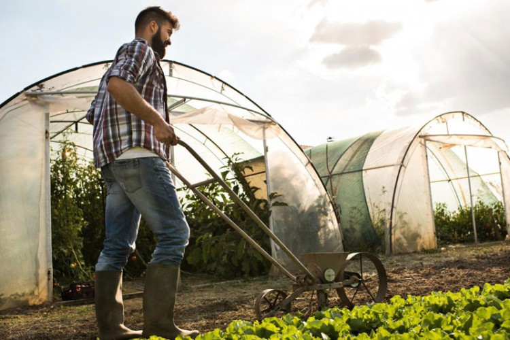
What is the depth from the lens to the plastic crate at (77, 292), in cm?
585.9
